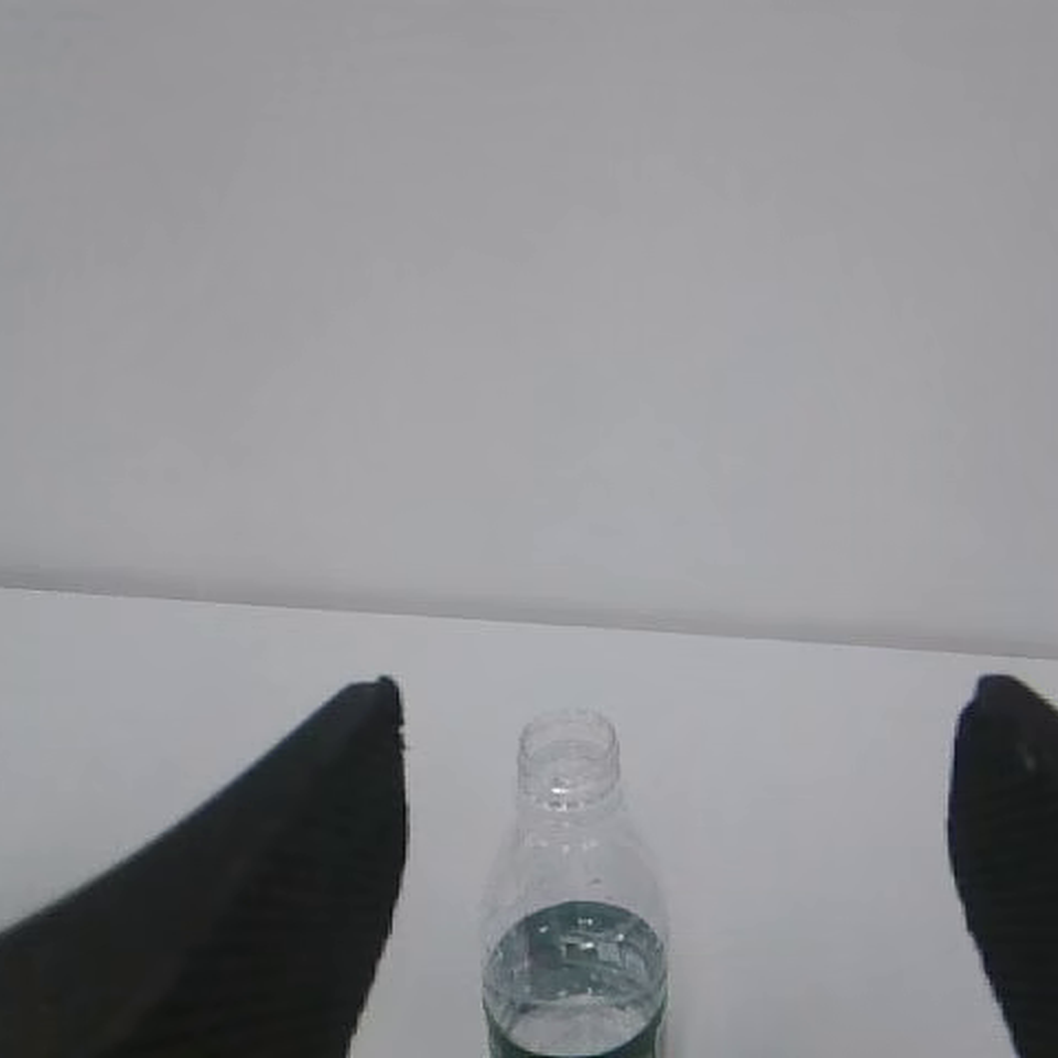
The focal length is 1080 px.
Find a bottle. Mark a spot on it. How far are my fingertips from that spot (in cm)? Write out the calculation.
Where the fingertips would meet: at (669, 715), depth ~ 12.1 cm
Bottle: at (574, 926), depth ~ 31.4 cm
Forward = object depth - fingertip depth = 31.4 - 12.1 = 19.3 cm
Right of the fingertips ~ -2.9 cm
Down from the fingertips ~ 10.1 cm
Straight-line distance = sqrt(forward**2 + right**2 + down**2) = sqrt(19.3**2 + (-2.9)**2 + 10.1**2) = 22.0 cm
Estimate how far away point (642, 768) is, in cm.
54.7
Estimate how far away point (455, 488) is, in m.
0.634
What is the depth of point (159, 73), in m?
0.527
